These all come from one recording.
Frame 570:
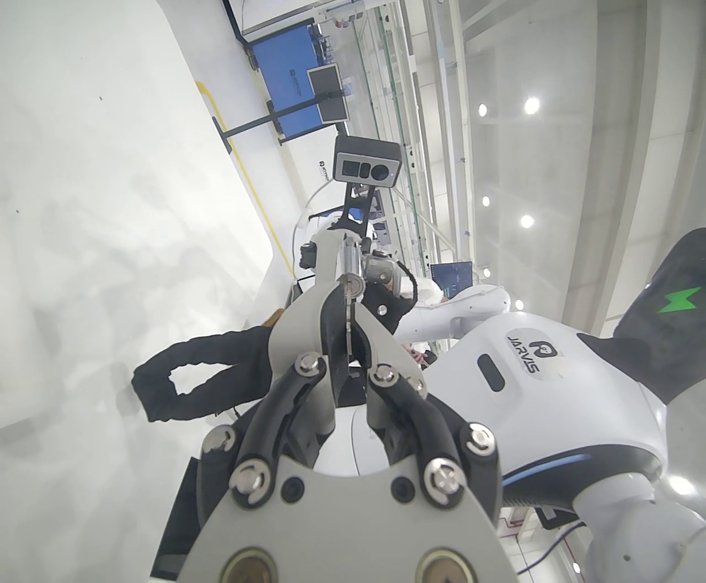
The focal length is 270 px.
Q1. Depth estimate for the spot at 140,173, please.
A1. 0.34 metres

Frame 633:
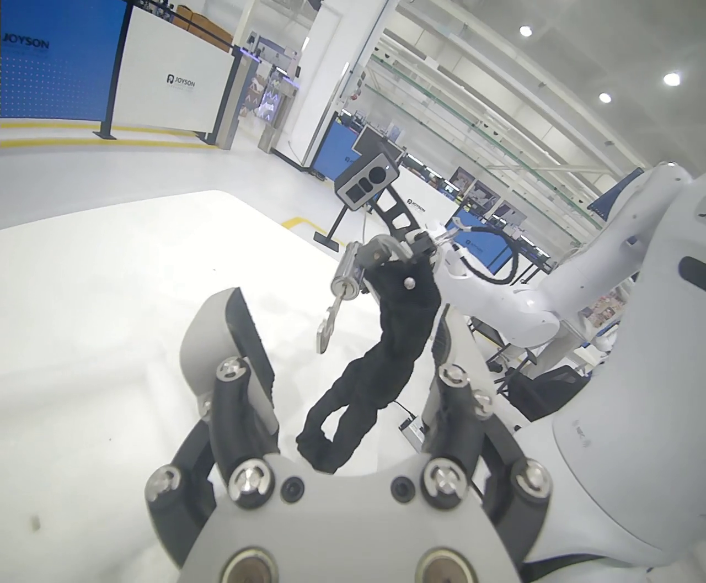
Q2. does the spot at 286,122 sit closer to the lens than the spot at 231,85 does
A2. Nope

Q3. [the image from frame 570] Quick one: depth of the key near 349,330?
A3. 0.12 metres

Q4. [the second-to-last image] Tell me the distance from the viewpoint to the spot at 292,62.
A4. 3.15 metres

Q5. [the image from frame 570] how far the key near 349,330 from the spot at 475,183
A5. 5.48 metres

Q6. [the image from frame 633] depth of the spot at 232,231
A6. 0.60 metres

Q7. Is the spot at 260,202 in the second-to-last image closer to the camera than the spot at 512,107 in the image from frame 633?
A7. Yep

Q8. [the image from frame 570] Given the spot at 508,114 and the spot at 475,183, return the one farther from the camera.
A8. The spot at 475,183

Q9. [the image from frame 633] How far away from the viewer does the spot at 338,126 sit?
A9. 3.73 metres

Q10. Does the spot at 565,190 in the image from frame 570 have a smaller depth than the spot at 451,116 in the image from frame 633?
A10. Yep

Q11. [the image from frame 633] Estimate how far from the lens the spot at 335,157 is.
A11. 3.90 metres

